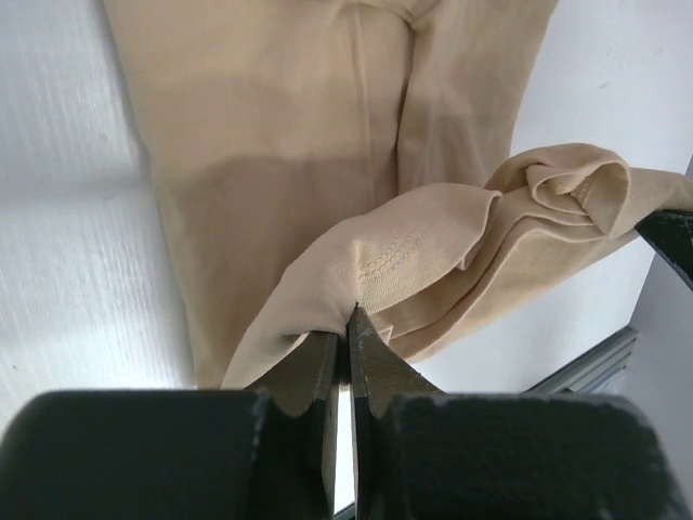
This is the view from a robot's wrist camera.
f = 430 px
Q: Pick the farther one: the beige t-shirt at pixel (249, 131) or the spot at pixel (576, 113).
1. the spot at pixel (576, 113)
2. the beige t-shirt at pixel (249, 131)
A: 1.
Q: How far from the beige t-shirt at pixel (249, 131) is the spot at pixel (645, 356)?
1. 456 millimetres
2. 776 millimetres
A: 2.
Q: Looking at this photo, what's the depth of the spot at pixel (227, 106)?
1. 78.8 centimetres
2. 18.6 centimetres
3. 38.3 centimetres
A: 2.
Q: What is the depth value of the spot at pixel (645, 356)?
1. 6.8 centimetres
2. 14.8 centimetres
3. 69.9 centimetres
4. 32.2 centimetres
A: 3.
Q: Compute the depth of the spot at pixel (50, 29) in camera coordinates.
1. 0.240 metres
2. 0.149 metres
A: 2.
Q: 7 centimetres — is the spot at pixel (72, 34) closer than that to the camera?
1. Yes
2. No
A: 2.
